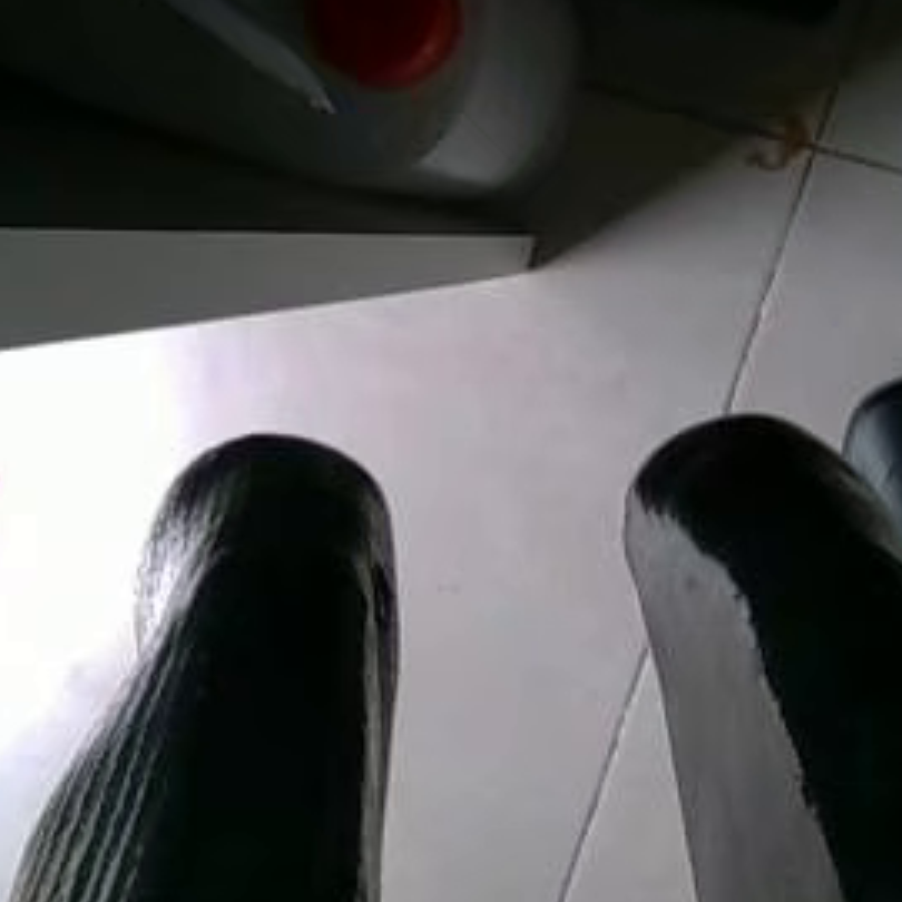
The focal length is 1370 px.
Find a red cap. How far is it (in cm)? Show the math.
Location: (385, 8)
Opposite edges: (309, 13), (459, 13)
Size in the image = 459 − 309 = 150 px
Actual size ≈ 4.3 cm
Distance = focal length × actual size / size in the image = 1370 × 4.3 / 150 = 39.3 cm
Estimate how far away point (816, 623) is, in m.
0.07
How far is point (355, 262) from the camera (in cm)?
34.8
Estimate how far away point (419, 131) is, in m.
0.41
